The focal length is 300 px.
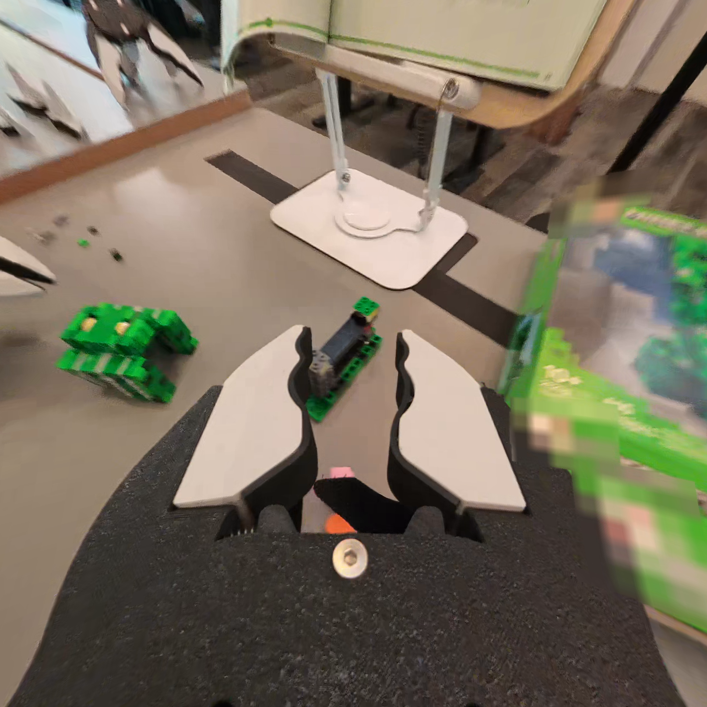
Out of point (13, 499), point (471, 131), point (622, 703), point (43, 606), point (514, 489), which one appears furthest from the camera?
point (471, 131)

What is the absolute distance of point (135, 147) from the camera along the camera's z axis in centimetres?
48.0

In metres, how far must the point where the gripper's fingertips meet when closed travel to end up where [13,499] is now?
0.293

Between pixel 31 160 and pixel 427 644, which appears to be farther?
pixel 31 160

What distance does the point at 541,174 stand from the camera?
1.690 meters

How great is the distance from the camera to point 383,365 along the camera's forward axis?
0.926 ft

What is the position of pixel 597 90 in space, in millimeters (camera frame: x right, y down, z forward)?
(1921, -2069, 2336)

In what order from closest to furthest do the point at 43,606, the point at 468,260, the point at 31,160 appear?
1. the point at 43,606
2. the point at 468,260
3. the point at 31,160

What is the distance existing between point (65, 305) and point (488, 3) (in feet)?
1.471

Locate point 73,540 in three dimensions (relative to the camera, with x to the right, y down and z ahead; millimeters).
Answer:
(-198, 131, 209)

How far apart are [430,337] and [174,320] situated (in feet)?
0.775

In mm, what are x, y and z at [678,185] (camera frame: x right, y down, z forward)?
(1802, -929, 1643)

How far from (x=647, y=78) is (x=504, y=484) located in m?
3.818

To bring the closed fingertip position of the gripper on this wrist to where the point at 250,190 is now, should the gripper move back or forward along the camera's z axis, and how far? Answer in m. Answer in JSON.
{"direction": "forward", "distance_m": 0.289}

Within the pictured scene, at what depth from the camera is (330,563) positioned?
1.93 inches

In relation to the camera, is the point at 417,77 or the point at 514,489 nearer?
the point at 514,489

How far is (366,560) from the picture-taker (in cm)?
5.0

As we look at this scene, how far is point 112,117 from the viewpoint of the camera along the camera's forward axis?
0.487 m

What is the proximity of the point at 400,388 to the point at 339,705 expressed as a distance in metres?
0.077

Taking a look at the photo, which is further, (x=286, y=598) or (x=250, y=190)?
(x=250, y=190)

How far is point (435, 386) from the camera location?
93 mm

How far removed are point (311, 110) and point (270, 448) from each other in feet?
8.902

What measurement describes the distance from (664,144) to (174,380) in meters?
3.010

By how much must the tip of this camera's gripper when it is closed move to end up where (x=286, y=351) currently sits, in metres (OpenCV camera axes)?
(-0.025, 0.009, -0.036)

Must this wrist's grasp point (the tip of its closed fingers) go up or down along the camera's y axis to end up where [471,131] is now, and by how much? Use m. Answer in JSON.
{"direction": "up", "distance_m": 1.454}

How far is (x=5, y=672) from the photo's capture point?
17.4 centimetres

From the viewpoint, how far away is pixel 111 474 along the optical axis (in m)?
0.232
